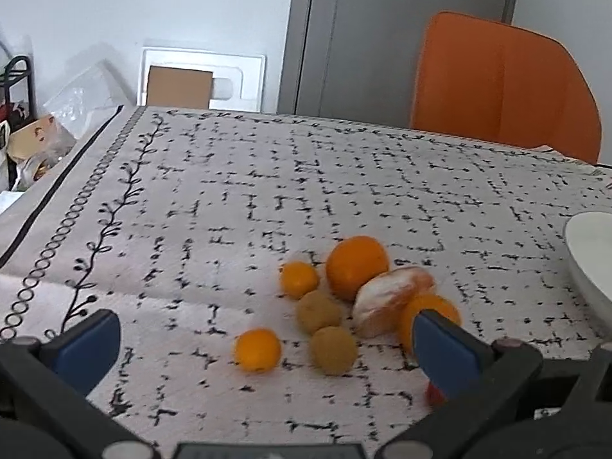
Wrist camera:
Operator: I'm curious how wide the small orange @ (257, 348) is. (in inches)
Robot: 1.0 in.
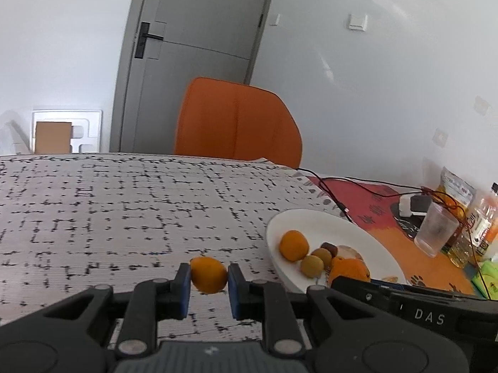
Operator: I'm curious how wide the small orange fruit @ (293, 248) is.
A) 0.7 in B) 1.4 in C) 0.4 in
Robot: B
